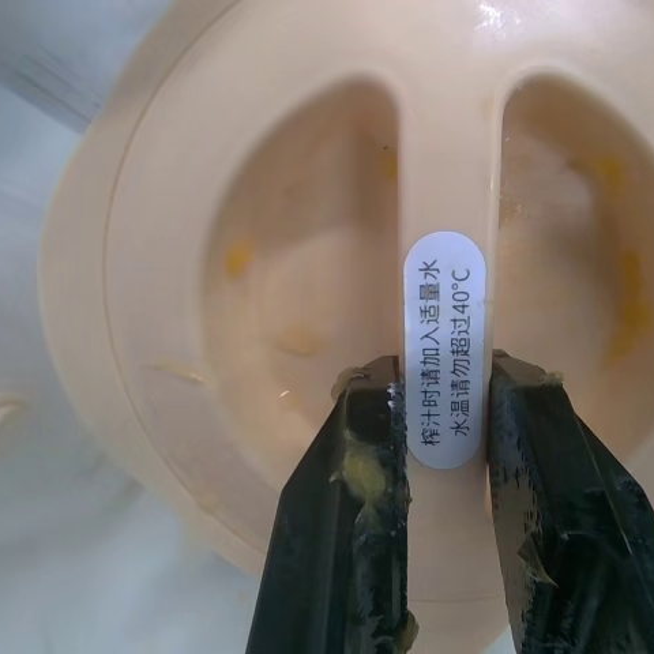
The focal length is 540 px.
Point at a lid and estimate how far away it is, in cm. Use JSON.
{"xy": [224, 179], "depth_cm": 9.2}
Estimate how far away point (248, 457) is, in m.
0.11
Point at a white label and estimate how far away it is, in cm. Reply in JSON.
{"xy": [447, 342], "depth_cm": 8.7}
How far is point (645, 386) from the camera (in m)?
0.11
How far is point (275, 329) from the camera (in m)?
0.12
